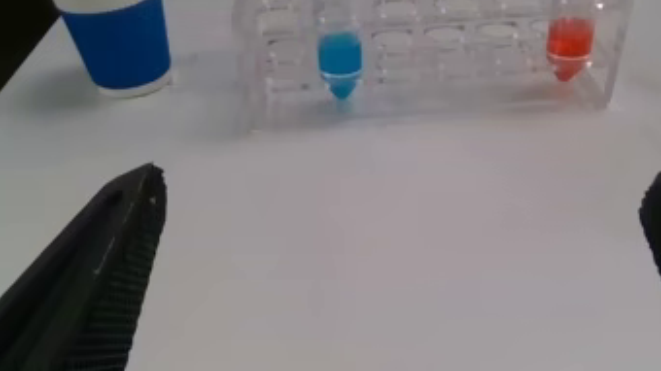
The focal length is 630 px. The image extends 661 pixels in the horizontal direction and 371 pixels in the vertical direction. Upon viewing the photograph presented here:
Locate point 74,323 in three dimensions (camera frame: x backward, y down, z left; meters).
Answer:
(-0.080, 0.018, 0.033)

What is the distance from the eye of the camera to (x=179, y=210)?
1.177ft

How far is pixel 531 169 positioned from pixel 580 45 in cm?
9.3

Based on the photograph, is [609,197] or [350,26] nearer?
[609,197]

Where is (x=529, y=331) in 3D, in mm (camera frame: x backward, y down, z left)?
(-273, 64, -88)

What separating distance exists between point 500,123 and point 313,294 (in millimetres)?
181

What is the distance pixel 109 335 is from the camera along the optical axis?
0.297ft

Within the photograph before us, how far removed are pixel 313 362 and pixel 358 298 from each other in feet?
0.134

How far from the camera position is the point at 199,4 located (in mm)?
588

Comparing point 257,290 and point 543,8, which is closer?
point 257,290

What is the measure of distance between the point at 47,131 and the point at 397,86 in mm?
242

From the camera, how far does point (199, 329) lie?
0.289 metres

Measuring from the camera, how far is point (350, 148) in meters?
0.394

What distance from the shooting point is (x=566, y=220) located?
0.328 m

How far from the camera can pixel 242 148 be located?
403 millimetres

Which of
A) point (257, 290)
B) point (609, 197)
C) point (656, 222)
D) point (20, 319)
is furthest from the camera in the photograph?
point (609, 197)

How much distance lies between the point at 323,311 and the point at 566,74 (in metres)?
0.234

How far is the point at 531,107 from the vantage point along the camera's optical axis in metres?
0.414

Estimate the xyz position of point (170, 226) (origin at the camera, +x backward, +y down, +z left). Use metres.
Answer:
(-0.349, 0.023, 0.088)

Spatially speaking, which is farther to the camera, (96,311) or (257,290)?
(257,290)

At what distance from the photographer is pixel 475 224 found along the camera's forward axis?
1.084ft

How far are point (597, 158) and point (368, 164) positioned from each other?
135mm

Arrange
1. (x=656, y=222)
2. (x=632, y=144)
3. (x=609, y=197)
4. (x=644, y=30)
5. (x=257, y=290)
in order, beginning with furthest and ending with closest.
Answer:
(x=644, y=30) > (x=632, y=144) > (x=609, y=197) > (x=257, y=290) > (x=656, y=222)
